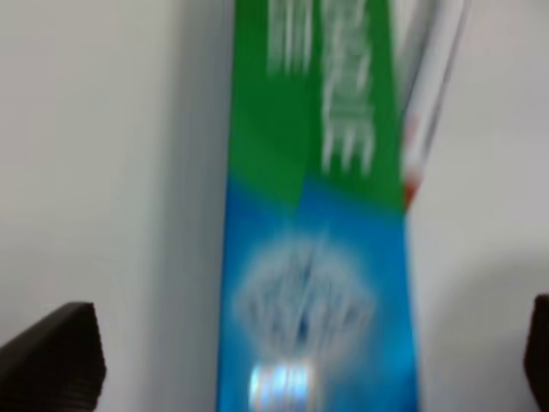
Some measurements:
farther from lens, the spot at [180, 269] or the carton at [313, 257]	spot at [180, 269]
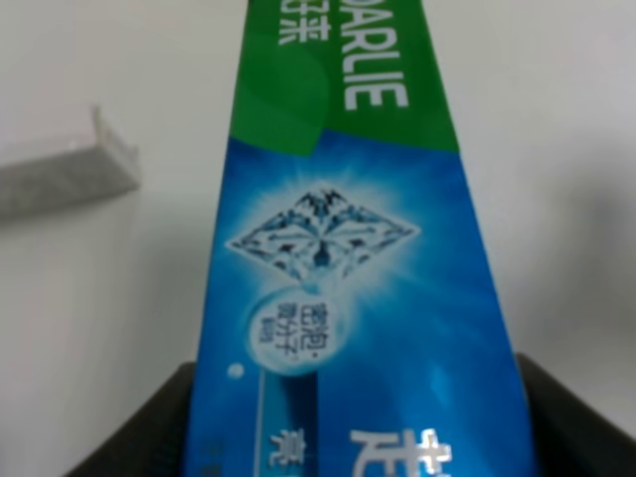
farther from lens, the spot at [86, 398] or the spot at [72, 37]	spot at [72, 37]
